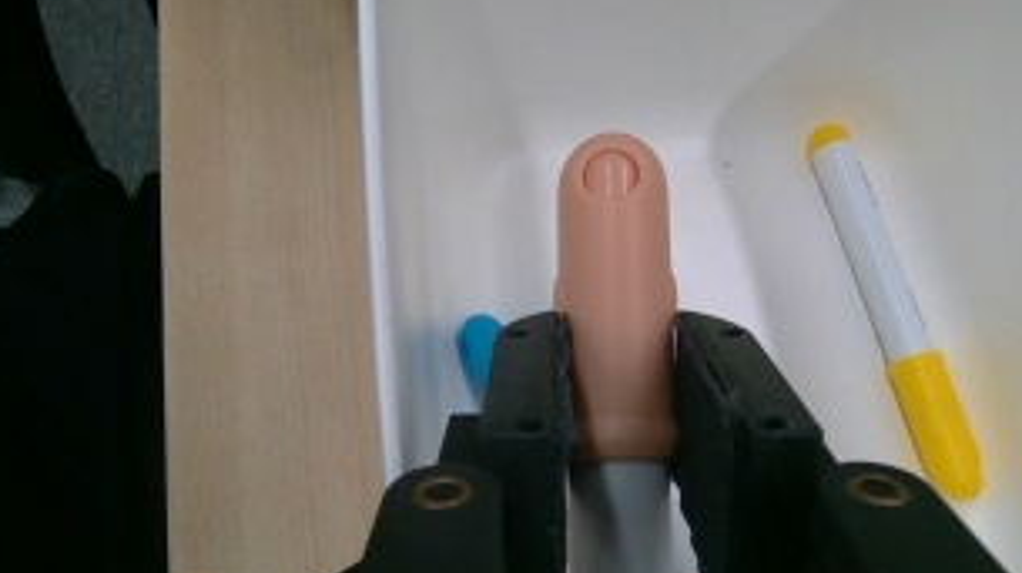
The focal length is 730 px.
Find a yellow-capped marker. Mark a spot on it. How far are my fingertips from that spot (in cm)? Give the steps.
Where the fingertips would meet: pixel (616, 364), depth ~ 11.2 cm
Yellow-capped marker: pixel (916, 370), depth ~ 23.0 cm
Ahead = object depth - fingertip depth = 23.0 - 11.2 = 11.8 cm
Right of the fingertips ~ 10.5 cm
Down from the fingertips ~ 0.9 cm
Total distance = sqrt(ahead**2 + right**2 + down**2) = sqrt(11.8**2 + 10.5**2 + 0.9**2) = 15.8 cm
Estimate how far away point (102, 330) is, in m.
0.28
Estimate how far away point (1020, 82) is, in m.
0.20
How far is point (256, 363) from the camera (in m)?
0.23
